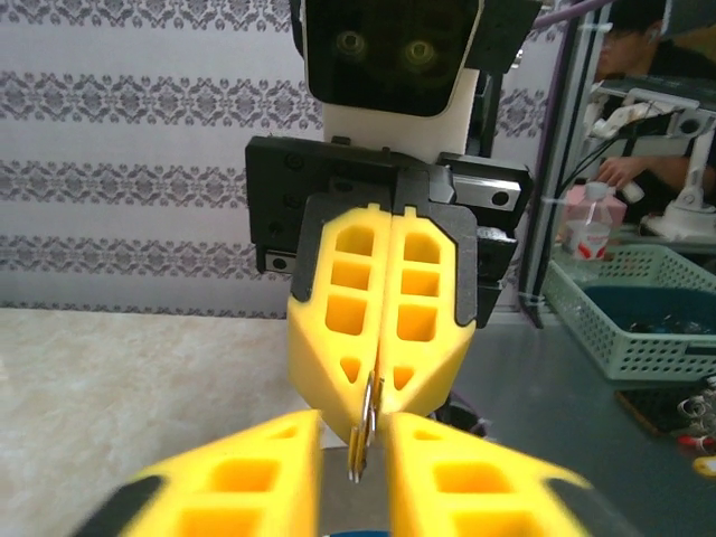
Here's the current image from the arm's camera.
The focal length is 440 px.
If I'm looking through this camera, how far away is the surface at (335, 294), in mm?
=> The surface at (335, 294) lies at roughly 118 millimeters from the camera.
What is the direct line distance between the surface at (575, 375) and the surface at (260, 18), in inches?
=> The direct distance between the surface at (575, 375) and the surface at (260, 18) works out to 26.9 inches.
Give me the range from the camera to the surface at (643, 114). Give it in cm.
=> In camera coordinates, the surface at (643, 114) has a depth of 63.7 centimeters.
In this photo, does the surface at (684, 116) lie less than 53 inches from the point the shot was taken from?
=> yes
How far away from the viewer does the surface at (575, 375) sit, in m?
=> The camera sees the surface at (575, 375) at a depth of 0.629 meters.
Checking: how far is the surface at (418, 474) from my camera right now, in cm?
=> The surface at (418, 474) is at a depth of 6.6 centimeters.
